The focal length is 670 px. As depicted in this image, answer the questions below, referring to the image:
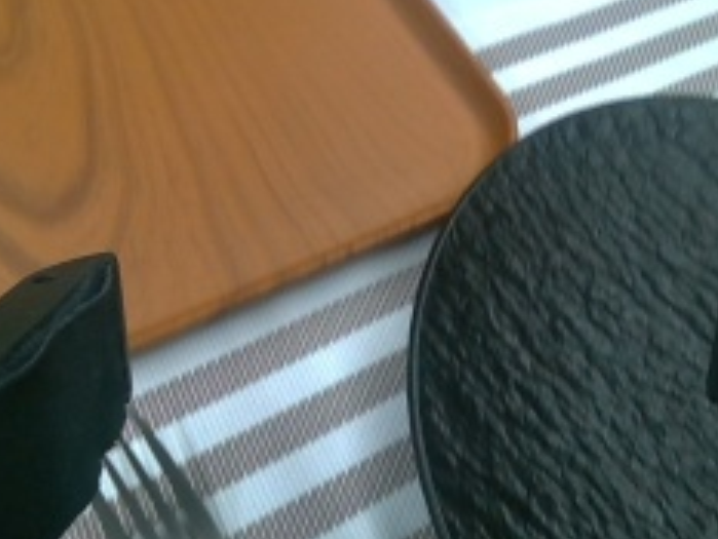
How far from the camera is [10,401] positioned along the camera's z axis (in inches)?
2.58

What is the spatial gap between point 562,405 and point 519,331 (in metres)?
0.023

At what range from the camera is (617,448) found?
0.185 meters

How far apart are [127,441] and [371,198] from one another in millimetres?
104

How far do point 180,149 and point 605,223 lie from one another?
0.141 m

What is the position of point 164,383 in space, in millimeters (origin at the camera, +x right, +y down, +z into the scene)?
(-55, 32, 190)

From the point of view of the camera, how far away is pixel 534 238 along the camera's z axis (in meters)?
0.203

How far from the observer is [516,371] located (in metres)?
0.187

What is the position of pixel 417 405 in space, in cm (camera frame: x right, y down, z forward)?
(1.5, 3.4, 17.2)

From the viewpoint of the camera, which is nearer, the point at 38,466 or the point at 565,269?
the point at 38,466

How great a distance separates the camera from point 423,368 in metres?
0.176

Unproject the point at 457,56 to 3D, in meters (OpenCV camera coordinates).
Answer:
(0.036, -0.078, 0.241)

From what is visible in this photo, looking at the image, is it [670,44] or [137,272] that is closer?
[137,272]

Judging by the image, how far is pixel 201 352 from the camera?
0.195 meters

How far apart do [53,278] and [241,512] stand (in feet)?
0.370

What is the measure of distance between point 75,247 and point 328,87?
0.103 meters

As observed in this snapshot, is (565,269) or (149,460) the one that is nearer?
(149,460)

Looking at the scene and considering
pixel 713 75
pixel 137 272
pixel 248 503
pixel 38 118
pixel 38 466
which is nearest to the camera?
pixel 38 466

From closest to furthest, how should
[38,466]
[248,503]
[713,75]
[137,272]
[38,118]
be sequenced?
1. [38,466]
2. [248,503]
3. [137,272]
4. [38,118]
5. [713,75]

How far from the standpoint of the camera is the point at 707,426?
0.627ft

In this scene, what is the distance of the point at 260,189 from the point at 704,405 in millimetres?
149

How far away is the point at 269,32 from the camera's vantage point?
0.250 metres

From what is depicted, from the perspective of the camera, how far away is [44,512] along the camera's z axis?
0.072m
